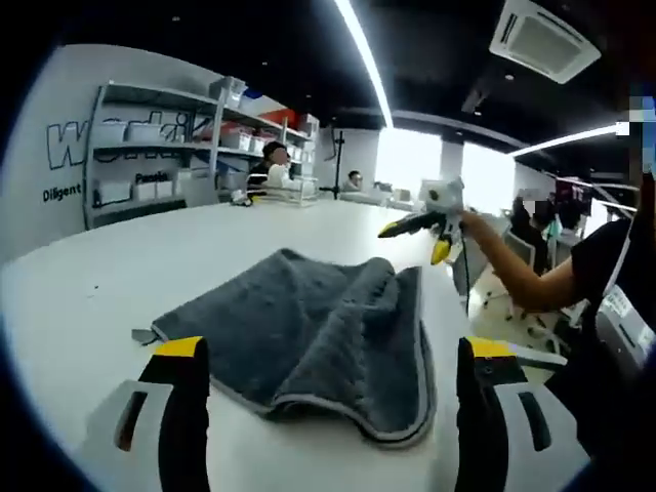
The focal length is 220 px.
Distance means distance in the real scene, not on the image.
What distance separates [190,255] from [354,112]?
18.649 ft

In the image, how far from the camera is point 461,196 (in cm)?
36.6

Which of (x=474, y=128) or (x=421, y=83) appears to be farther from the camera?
(x=474, y=128)

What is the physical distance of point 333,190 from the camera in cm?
233.8

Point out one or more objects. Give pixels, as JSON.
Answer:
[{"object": "ceiling light strip", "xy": [361, 55]}, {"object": "white counter", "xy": [122, 278]}]

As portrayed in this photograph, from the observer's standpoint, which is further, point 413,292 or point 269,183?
point 269,183

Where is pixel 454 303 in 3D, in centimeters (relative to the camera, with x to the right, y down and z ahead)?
(22.6, 10.5, 34.6)

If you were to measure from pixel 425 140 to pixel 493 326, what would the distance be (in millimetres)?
5152

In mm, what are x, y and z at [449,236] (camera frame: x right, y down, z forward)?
(219, -20, 363)

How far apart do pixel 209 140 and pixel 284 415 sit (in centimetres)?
339.9

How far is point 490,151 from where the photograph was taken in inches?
172.67

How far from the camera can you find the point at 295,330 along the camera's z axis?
24.2 centimetres

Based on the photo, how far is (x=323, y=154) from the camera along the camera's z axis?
567.3 centimetres

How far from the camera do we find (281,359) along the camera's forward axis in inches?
7.64

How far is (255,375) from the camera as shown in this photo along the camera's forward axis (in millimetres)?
167

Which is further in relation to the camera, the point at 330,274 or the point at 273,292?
the point at 330,274

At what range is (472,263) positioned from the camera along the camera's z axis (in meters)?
0.794

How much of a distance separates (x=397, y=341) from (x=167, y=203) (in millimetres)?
2843
